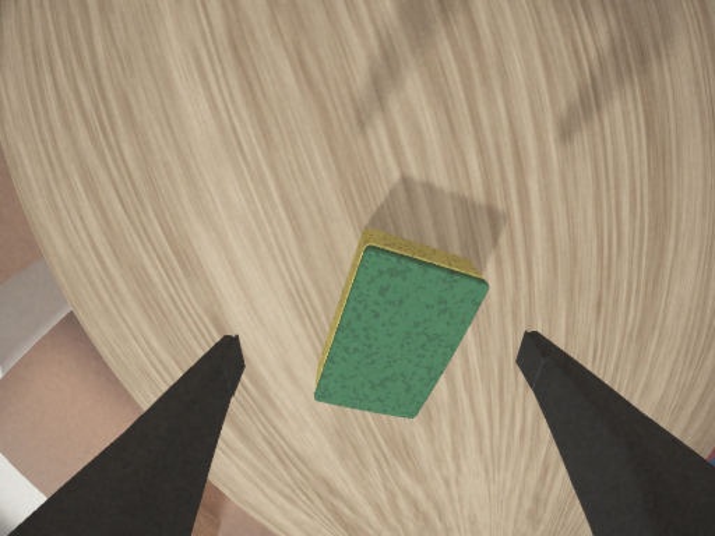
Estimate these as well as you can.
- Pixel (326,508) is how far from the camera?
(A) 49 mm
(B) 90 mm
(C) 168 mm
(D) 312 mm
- (D)
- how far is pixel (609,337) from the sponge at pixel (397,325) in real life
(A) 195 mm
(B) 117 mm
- (A)
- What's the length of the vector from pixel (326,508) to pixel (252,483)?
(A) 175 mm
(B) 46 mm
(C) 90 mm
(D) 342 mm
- (C)
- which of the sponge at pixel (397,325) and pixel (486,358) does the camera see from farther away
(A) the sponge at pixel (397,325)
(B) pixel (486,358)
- (B)
